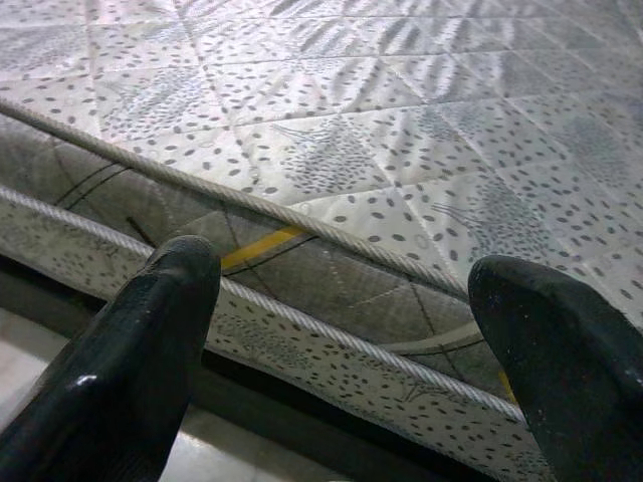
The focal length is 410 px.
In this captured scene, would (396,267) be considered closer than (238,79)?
Yes

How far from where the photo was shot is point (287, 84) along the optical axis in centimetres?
38.7

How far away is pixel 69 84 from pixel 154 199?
0.147 m

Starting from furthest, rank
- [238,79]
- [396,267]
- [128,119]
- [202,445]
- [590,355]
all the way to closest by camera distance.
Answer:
1. [202,445]
2. [238,79]
3. [128,119]
4. [396,267]
5. [590,355]

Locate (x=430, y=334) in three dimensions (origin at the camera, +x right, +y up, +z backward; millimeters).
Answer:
(70, -62, -271)

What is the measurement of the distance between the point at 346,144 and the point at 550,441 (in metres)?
0.290

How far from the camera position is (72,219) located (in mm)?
321

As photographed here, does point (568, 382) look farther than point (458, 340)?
No

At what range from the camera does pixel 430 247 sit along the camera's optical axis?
27.8cm

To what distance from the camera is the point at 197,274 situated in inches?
3.29

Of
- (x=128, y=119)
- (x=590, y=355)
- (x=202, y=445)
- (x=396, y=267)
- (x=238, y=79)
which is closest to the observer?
(x=590, y=355)

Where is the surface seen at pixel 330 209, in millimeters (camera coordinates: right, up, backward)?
(3, 22, -287)

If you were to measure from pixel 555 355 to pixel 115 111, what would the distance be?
13.99 inches

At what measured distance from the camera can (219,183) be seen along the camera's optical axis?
29.0cm

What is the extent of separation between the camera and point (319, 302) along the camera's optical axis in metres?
0.289

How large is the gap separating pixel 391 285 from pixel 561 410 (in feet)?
0.654

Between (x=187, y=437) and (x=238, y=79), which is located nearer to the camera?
(x=238, y=79)

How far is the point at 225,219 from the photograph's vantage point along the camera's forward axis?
288 mm

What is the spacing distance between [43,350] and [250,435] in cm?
32.9

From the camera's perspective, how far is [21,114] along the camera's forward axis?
31.3 cm

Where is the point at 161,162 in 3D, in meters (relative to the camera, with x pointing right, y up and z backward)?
(-0.120, 0.057, -0.299)

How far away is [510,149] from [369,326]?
8.45 inches

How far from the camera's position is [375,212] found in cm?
29.2
